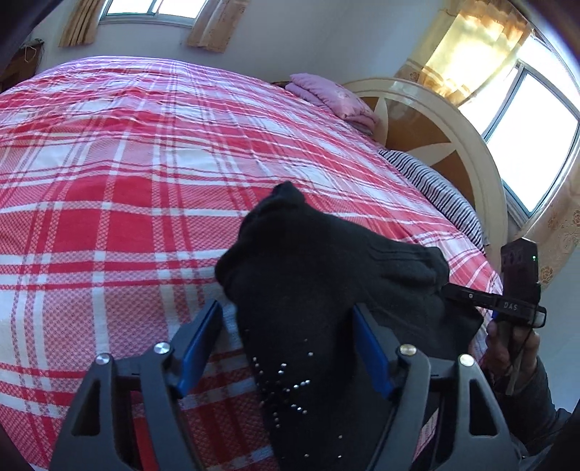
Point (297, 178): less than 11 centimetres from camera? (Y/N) N.
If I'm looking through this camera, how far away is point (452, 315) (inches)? 7.2
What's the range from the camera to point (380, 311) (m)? 0.134
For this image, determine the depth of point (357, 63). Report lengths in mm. 1324
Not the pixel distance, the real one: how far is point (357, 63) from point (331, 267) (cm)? 207.5
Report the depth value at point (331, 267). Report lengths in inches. 4.3
